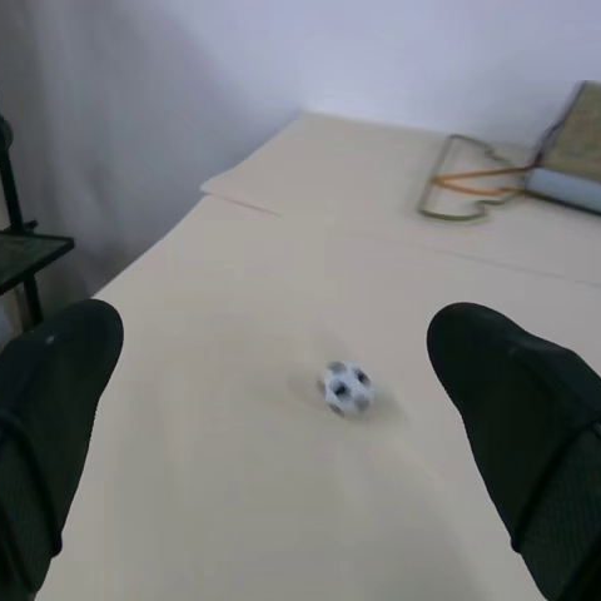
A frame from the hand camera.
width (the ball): 0.9 inches.
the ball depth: 8.7 inches.
